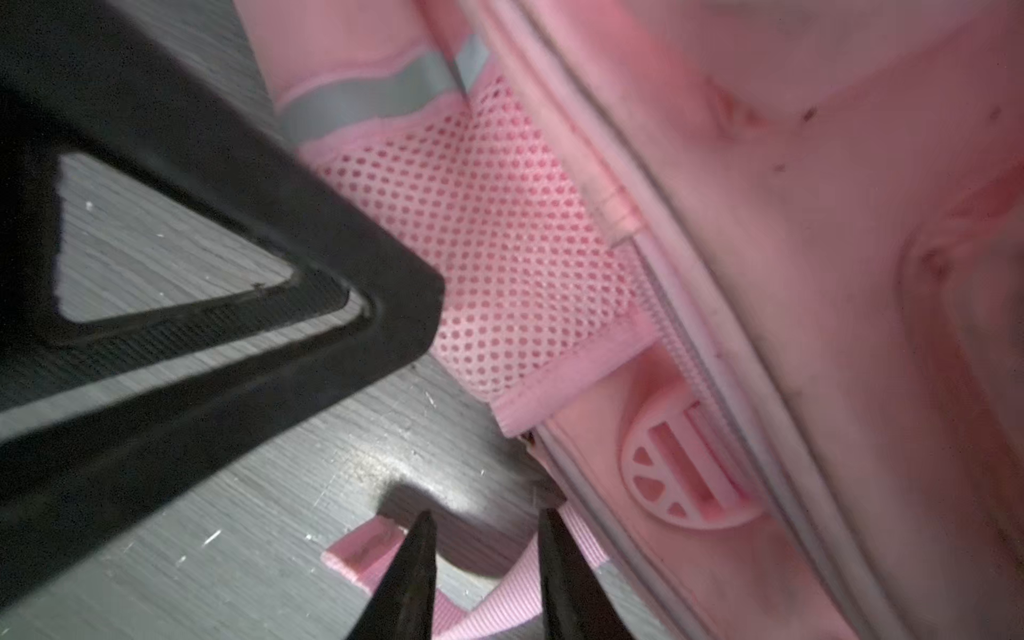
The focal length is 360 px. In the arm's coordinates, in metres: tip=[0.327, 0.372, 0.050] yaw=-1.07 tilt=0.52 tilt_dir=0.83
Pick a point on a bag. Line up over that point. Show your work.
Bag: pixel (734, 218)
Going straight down, the gripper lands at: (504, 478)
Gap right in the image ~ 0.048 m
Gap up in the image ~ 0.066 m
Image right, in the arm's axes = (cos(yaw), sin(yaw)) = (cos(-1.07), sin(-1.07)) = (0.480, -0.877)
Image up, in the arm's axes = (-sin(yaw), cos(yaw)) = (0.877, 0.480)
Move = gap right * image right + gap up * image up = 0.048 * (0.480, -0.877) + 0.066 * (0.877, 0.480) = (0.081, -0.010) m
New position = tip + move = (0.327, 0.372) + (0.081, -0.010) = (0.408, 0.362) m
Distance to move = sqrt(0.081**2 + (-0.010)**2) = 0.082 m
Lined up before the move (within 0.02 m)? 0.082 >= 0.02, so no
